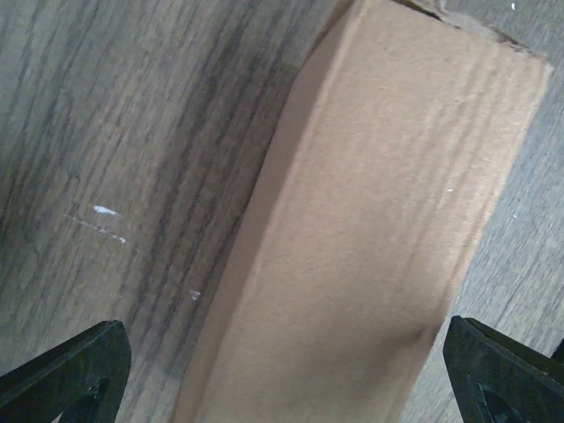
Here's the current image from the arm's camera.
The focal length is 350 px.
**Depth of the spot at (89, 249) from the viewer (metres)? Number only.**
0.178

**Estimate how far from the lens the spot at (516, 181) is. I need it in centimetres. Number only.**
18.3

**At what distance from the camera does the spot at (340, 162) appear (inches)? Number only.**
3.3

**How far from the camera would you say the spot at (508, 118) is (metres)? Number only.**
0.084

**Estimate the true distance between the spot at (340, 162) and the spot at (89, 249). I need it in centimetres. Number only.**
15.2

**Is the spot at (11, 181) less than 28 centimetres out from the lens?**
Yes.

